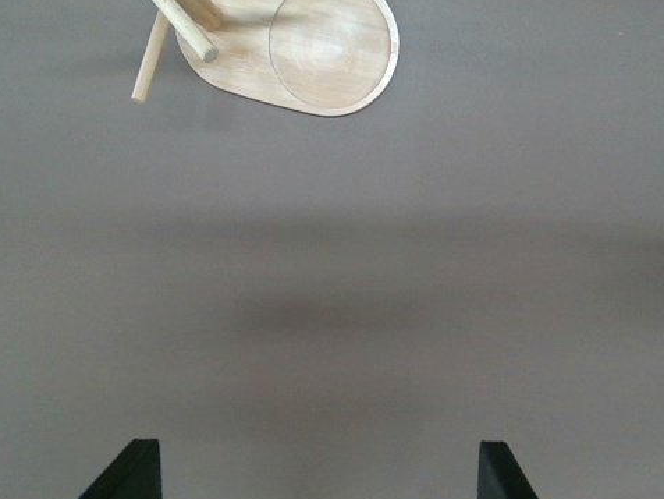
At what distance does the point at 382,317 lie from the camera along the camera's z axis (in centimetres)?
60.2

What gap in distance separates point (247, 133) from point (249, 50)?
8.0 cm

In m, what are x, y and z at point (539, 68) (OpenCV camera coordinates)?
(0.212, -0.184, 0.538)

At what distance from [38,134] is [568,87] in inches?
21.39

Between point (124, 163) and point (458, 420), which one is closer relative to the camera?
point (124, 163)

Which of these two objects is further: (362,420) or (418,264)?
(362,420)

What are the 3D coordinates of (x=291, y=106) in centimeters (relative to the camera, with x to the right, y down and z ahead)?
(-4.0, -14.3, 54.4)

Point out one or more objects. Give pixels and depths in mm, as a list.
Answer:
- rack (309,38): 524 mm

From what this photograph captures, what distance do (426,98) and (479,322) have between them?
25.4 centimetres

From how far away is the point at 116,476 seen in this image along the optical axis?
0.130 m

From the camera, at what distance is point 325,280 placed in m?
0.592

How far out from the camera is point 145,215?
0.575 m

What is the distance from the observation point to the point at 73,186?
1.863ft

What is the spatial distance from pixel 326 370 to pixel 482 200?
25.7 centimetres

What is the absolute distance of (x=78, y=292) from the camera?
596 mm

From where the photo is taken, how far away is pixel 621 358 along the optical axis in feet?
2.017

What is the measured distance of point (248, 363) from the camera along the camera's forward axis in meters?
0.615
